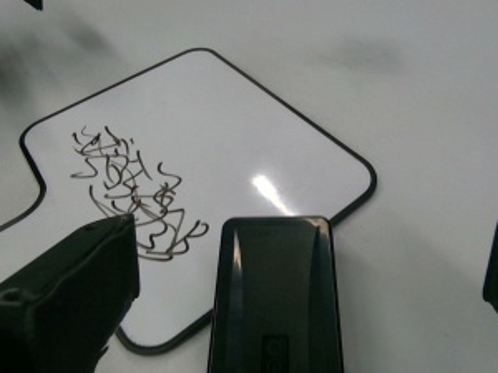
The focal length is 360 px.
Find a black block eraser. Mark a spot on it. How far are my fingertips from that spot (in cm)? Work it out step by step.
Where the fingertips would meet: at (301, 219), depth ≈ 11.2 cm
Black block eraser: at (276, 305), depth ≈ 13.9 cm
Ahead = object depth - fingertip depth = 13.9 - 11.2 = 2.7 cm
Right of the fingertips ≈ -0.8 cm
Down from the fingertips ≈ 3.5 cm
Distance = sqrt(ahead^2 + right^2 + down^2) = sqrt(2.7^2 + (-0.8)^2 + 3.5^2) = 4.5 cm
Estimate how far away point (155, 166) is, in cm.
22.6
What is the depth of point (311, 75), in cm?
27.5
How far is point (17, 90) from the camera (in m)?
0.298
